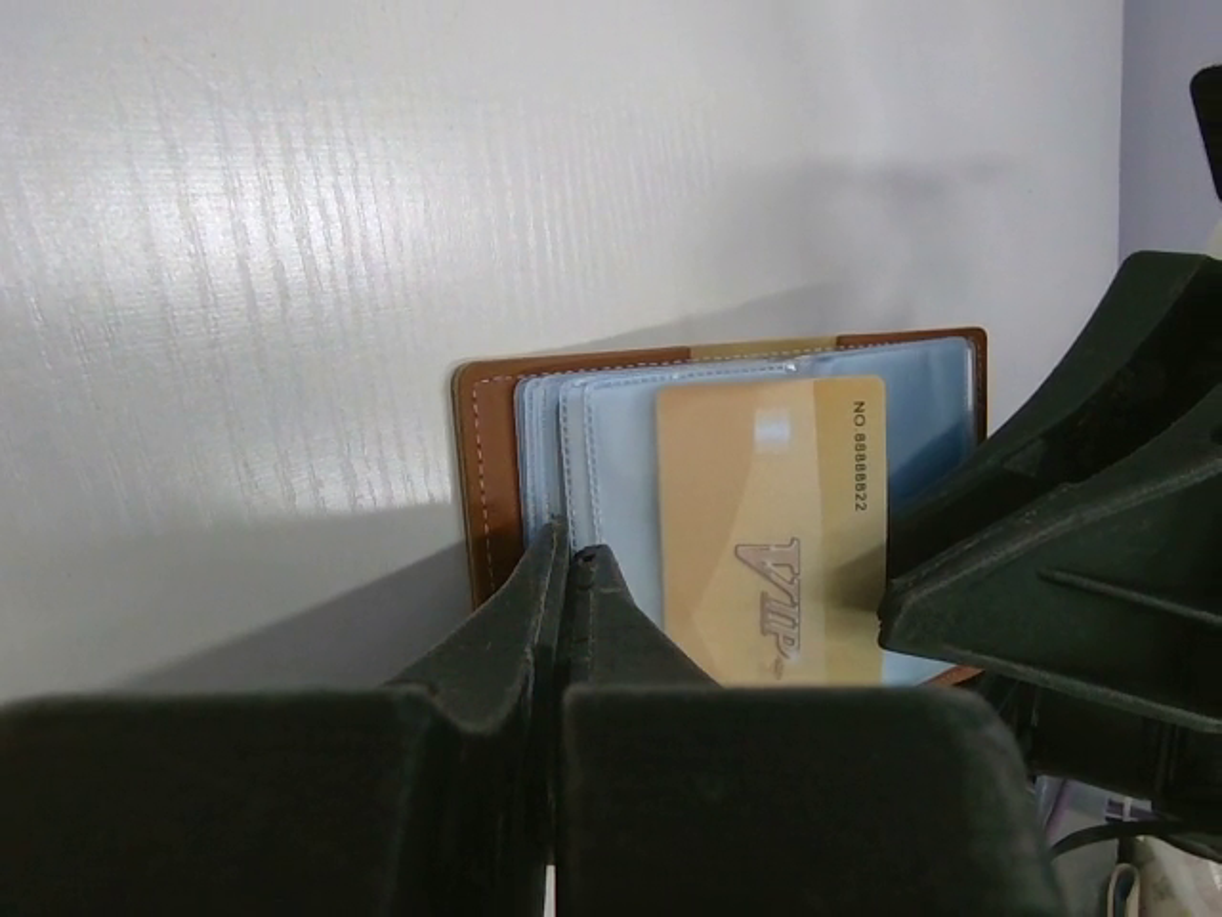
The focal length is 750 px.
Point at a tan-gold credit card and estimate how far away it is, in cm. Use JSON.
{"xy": [770, 467], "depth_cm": 16.2}
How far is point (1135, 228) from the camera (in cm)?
58.7
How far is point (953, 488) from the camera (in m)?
0.18
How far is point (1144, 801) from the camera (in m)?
0.38
